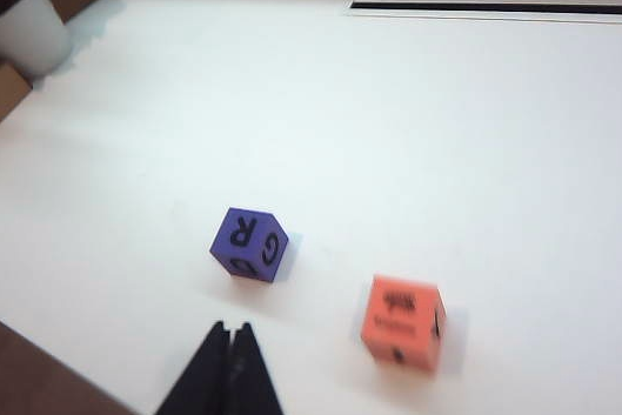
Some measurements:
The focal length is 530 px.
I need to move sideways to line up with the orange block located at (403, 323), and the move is 0.094 meters right.
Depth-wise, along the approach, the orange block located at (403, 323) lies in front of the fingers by 0.210 meters.
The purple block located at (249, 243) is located 0.407 meters from the end effector's fingertips.
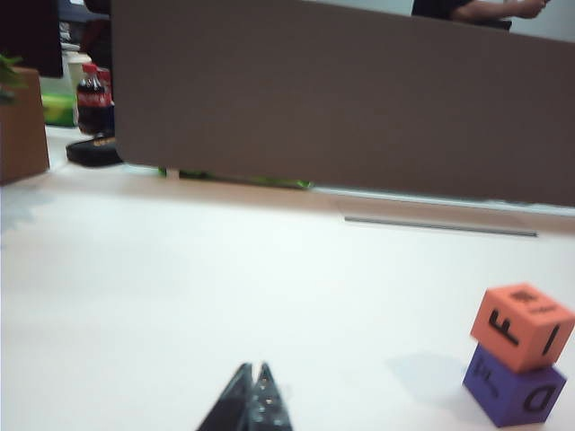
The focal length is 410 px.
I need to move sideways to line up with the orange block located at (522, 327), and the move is 0.187 meters right.
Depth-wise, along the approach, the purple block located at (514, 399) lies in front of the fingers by 0.155 meters.
